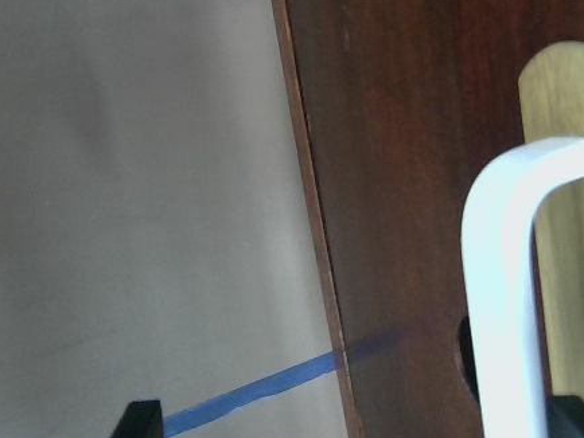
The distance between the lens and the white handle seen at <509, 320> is 5.5 inches.
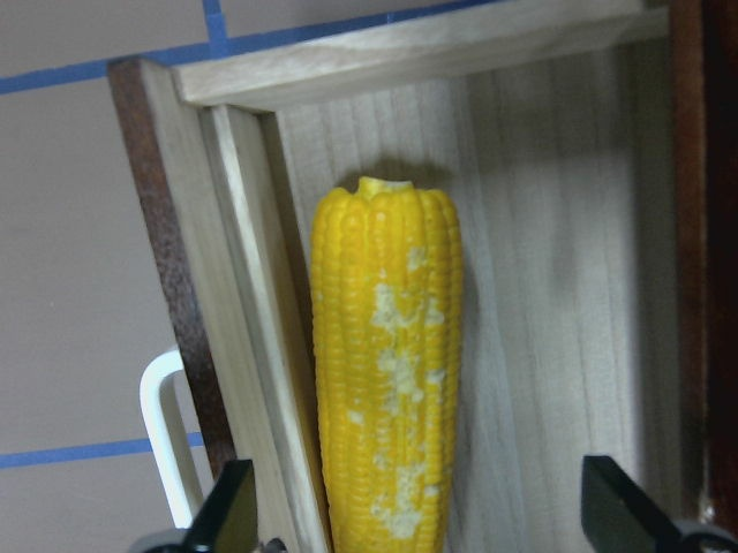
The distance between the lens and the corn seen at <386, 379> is 7.7 inches.
